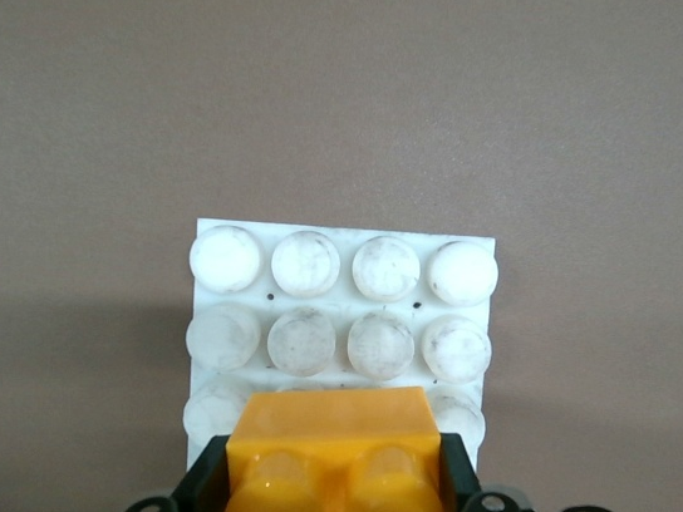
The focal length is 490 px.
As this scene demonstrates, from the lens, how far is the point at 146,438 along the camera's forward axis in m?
0.212

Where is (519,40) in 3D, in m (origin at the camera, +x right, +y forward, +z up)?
(0.075, 0.204, 0.091)

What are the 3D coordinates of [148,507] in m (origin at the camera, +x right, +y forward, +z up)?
(-0.045, 0.113, -0.059)

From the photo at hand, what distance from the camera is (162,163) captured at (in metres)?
0.208

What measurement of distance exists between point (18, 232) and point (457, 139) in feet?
0.619

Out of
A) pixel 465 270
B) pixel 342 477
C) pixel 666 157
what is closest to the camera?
pixel 342 477

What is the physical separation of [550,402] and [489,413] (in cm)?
2.8

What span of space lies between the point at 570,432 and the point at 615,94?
149 mm

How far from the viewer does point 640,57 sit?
20.3cm

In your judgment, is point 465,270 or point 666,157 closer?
point 465,270

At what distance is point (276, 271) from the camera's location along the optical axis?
18.7 centimetres

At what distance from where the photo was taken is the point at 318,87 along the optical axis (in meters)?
0.206

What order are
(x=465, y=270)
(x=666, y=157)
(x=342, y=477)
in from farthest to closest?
(x=666, y=157) → (x=465, y=270) → (x=342, y=477)

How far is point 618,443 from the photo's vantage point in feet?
0.681

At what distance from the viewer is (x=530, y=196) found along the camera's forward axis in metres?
0.206

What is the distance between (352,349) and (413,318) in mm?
30

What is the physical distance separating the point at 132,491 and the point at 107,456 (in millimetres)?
19

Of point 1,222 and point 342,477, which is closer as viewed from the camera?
point 342,477

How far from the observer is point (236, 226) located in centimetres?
19.0

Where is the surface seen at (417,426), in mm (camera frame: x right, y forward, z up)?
(23, 142, -51)

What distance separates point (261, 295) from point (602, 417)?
159mm

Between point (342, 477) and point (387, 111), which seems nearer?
point (342, 477)

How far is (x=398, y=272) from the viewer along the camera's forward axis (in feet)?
0.602
